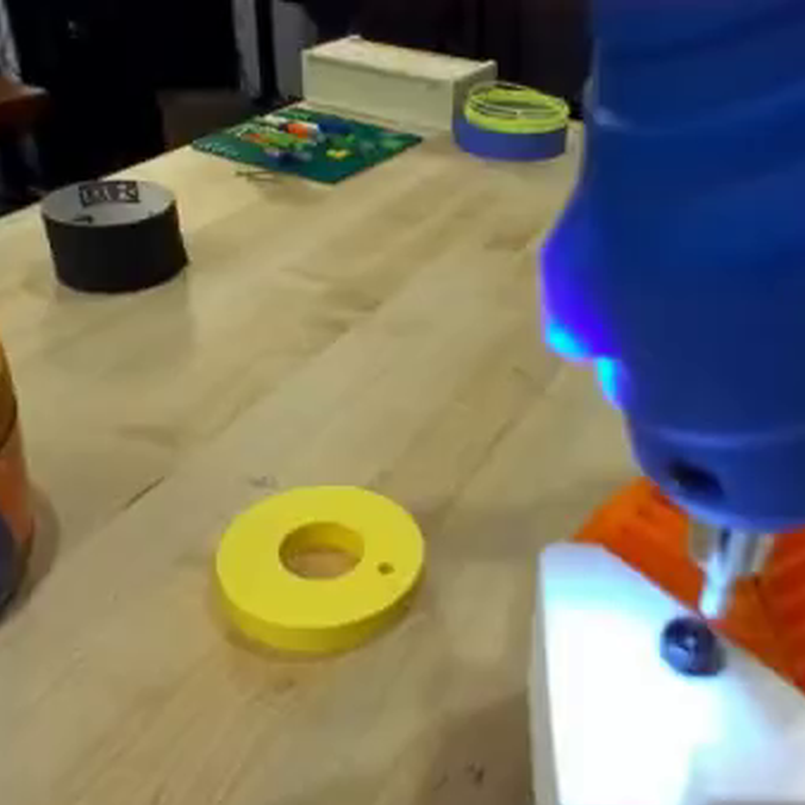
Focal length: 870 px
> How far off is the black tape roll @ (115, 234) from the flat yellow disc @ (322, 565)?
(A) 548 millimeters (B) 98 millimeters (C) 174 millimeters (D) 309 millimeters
(D) 309 millimeters
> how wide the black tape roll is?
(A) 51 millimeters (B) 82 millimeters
(B) 82 millimeters
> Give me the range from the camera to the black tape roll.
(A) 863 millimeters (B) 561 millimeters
(B) 561 millimeters
